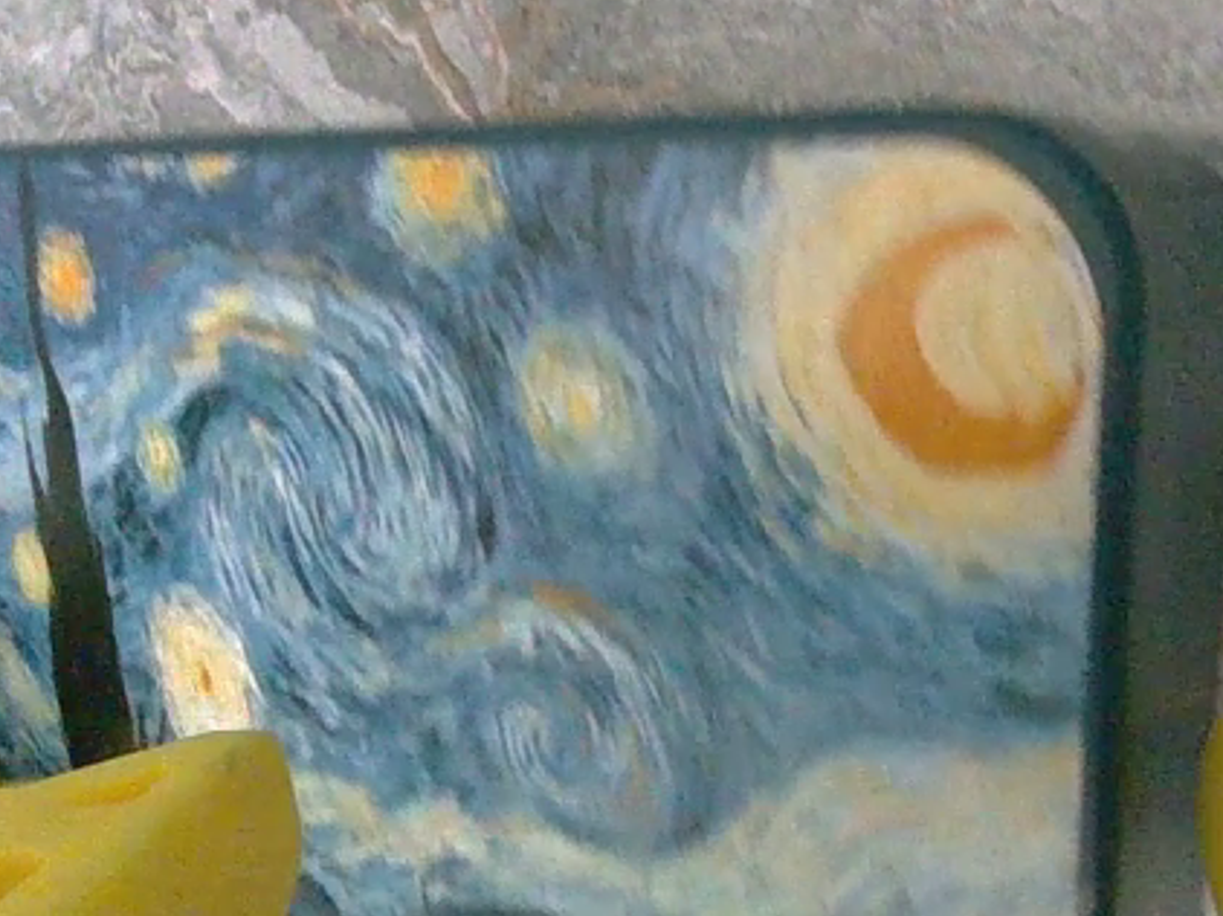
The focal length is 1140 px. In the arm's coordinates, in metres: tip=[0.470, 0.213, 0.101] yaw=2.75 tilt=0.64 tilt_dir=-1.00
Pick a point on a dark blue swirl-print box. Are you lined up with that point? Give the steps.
Dark blue swirl-print box: pixel (694, 520)
Going straight down, the gripper lands at: (784, 747)
Offset right in the picture: about -0.008 m
Offset up in the picture: about 0.019 m
Picture right, in the arm's axes = (cos(yaw), sin(yaw)) = (cos(2.75), sin(2.75)) = (-0.924, 0.382)
Picture up, in the arm's axes = (-sin(yaw), cos(yaw)) = (-0.382, -0.924)
Move = offset right * picture right + offset up * picture up = -0.008 * (-0.924, 0.382) + 0.019 * (-0.382, -0.924) = (0.000, -0.021) m
Target = tip + move = (0.470, 0.213) + (0.000, -0.021) = (0.470, 0.192) m
Length of the move = sqrt(0.000^2 + (-0.021)^2) = 0.021 m
Lined up (within 0.02 m)? 0.021 >= 0.02, so no
